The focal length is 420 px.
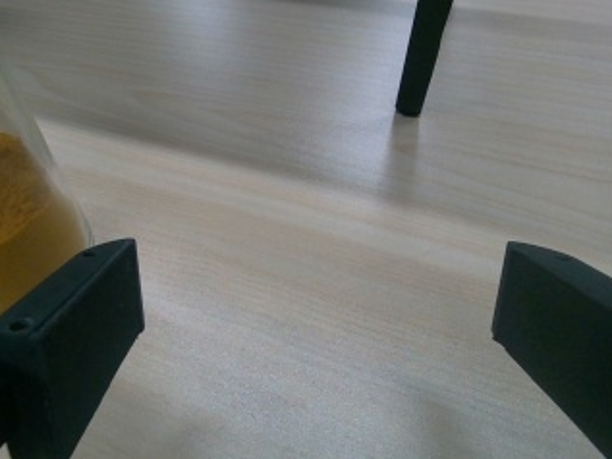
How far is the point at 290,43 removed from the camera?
31.4 cm

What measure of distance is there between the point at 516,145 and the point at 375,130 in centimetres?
7.7

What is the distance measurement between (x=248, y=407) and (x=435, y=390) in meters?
0.066

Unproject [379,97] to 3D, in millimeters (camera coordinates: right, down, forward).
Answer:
(46, -83, 268)

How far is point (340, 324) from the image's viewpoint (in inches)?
6.49

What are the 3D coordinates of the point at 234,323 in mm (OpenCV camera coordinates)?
(-28, 37, 163)

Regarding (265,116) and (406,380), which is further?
(265,116)

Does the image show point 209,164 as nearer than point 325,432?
No

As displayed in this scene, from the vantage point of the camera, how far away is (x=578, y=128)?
0.826ft

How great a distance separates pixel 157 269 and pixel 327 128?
0.418 feet

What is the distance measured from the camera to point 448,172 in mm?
224

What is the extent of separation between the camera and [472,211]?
0.207m

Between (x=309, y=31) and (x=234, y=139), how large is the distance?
14.5 cm

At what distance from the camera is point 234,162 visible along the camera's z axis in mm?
223

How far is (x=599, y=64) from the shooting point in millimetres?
301

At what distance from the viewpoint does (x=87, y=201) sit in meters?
0.201

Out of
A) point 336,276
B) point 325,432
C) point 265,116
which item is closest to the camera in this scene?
point 325,432

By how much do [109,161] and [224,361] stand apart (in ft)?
0.442

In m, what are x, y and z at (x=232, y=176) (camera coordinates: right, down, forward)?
(-0.038, -0.028, 0.216)

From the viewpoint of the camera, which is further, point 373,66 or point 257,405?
point 373,66

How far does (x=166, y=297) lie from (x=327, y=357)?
2.71 inches

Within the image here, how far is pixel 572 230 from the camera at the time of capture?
0.200m

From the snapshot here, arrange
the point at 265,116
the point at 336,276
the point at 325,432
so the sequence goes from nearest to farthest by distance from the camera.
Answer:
1. the point at 325,432
2. the point at 336,276
3. the point at 265,116
